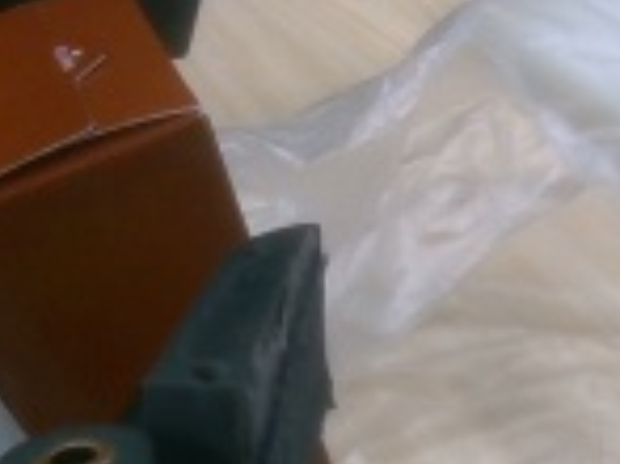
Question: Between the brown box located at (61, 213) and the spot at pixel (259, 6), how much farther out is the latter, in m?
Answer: 0.407

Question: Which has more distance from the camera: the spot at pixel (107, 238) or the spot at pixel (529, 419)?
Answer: spot at pixel (529, 419)

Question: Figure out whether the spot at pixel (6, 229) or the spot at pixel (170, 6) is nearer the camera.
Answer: spot at pixel (6, 229)

